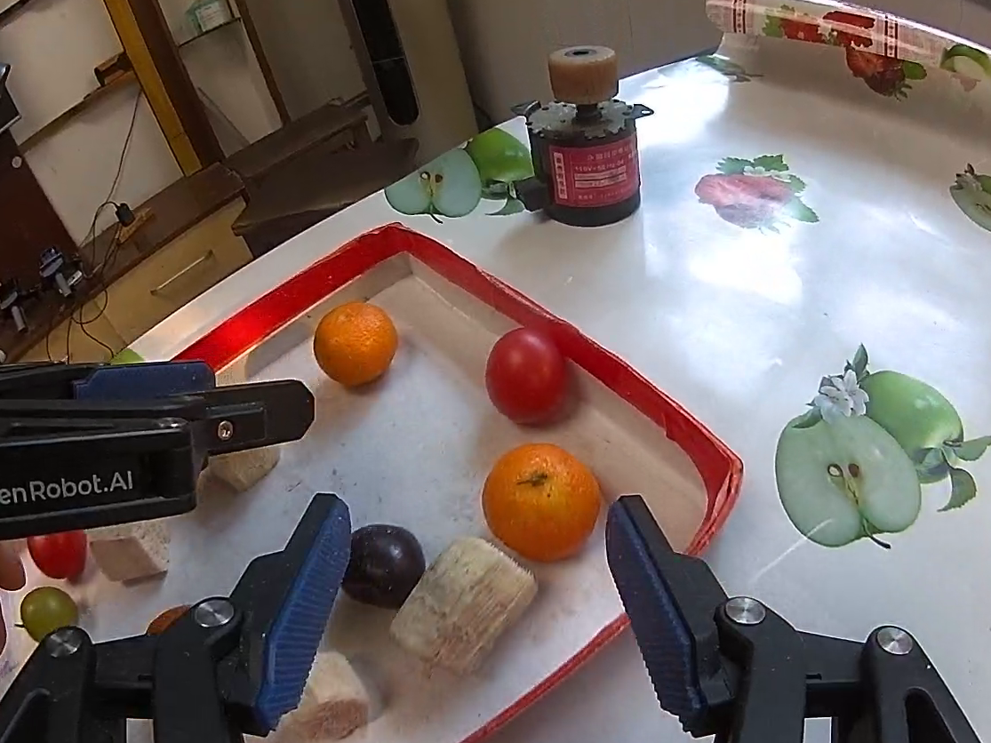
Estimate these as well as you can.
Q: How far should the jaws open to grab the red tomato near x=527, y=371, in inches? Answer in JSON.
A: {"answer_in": 1.1}
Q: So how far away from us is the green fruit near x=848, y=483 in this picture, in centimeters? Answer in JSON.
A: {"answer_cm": 15.4}
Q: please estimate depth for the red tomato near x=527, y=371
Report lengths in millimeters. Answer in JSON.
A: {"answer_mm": 184}
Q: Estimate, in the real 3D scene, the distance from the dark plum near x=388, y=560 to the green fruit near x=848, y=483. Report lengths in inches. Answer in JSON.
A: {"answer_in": 6.1}
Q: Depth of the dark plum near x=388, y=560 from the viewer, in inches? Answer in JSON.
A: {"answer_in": 6.0}
